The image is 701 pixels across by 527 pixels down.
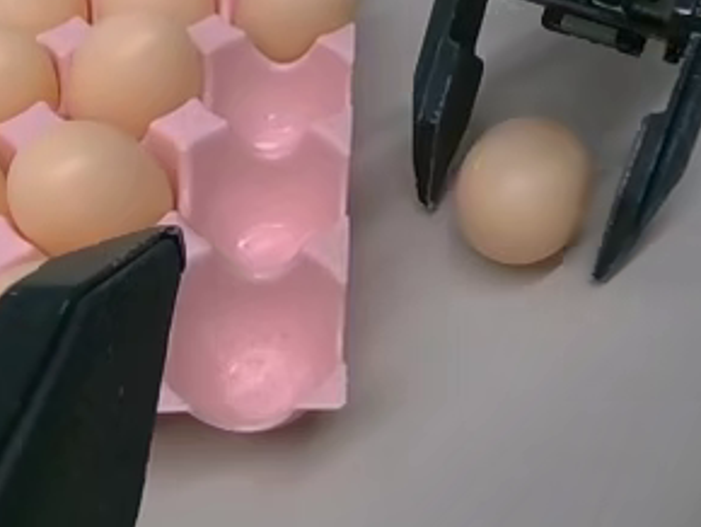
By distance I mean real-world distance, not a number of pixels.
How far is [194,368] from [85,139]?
0.215 feet

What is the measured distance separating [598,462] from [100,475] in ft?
0.56

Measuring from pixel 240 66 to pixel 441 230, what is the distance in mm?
83

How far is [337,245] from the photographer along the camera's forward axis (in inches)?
9.35

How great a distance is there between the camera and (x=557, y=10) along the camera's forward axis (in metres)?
0.27

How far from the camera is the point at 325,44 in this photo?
0.976 ft

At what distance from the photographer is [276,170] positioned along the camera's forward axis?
27.5 cm

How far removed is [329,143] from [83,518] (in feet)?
0.64

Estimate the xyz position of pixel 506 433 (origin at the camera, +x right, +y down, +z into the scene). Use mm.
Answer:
(38, 42, 233)

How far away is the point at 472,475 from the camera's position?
8.88 inches

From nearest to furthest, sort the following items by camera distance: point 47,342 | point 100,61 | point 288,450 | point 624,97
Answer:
1. point 47,342
2. point 288,450
3. point 100,61
4. point 624,97

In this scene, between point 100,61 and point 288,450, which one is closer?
point 288,450

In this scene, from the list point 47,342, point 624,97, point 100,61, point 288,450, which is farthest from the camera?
point 624,97

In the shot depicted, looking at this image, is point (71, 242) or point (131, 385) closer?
point (131, 385)

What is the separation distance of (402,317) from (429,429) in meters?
0.04

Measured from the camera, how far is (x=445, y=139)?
28.9 cm

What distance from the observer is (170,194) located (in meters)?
0.26

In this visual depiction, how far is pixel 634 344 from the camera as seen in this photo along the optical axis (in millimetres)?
251

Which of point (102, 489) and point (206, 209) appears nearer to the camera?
point (102, 489)

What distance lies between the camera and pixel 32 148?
0.24 metres

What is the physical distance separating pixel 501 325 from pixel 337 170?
0.203 ft

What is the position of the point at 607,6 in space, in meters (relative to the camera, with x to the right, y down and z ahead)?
(0.072, -0.072, 0.257)

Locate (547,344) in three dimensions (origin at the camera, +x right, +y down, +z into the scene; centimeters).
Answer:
(5.3, 2.2, 25.2)
